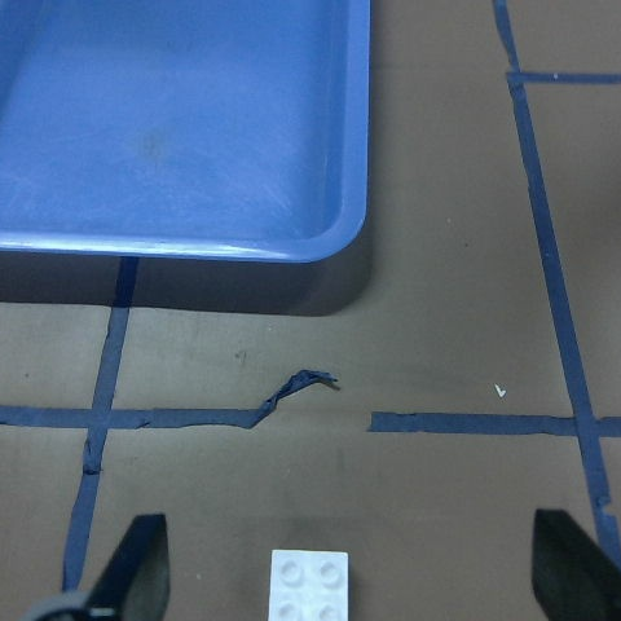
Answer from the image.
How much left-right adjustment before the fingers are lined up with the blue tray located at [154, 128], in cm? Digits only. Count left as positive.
10.9

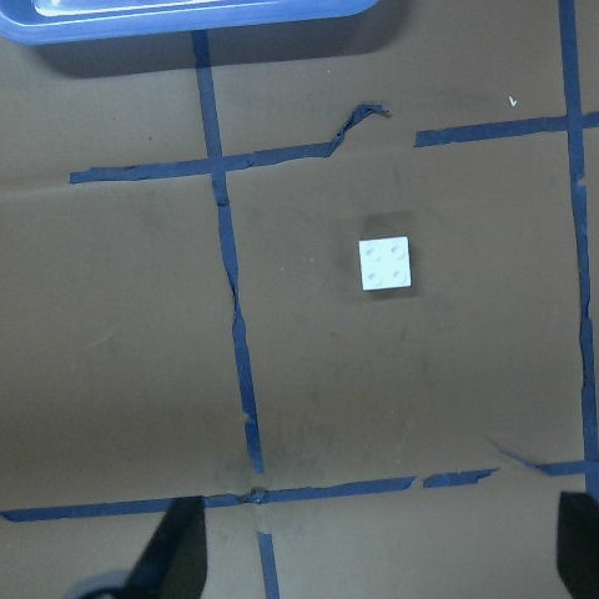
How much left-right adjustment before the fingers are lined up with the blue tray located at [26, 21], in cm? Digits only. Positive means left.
20.4

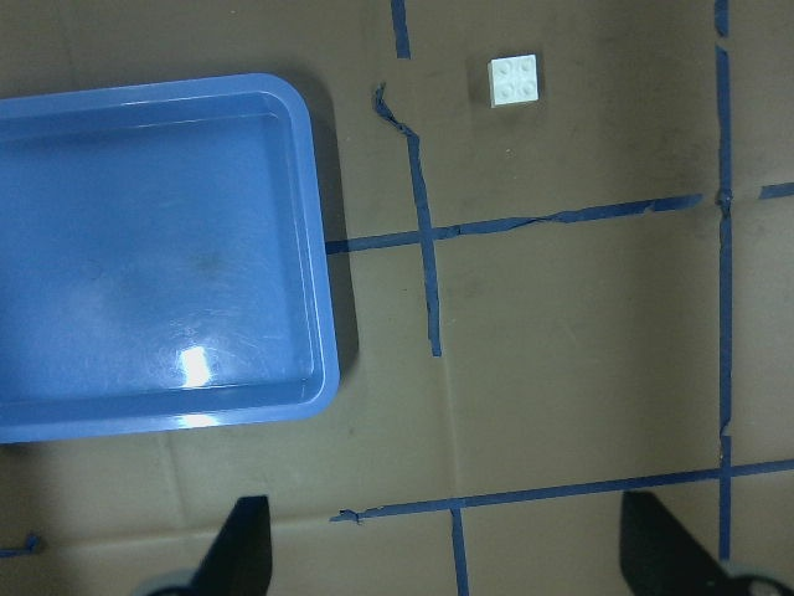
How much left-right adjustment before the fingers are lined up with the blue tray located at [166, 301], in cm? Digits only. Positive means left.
20.5

